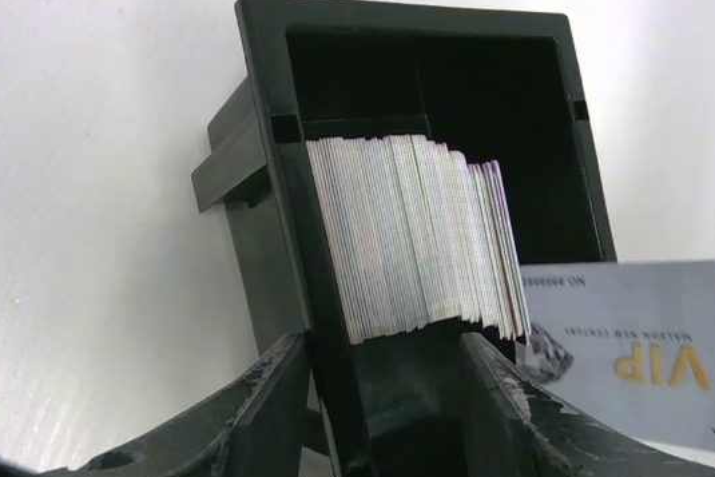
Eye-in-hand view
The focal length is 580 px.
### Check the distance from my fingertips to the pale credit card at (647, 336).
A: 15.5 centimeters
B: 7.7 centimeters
B: 7.7 centimeters

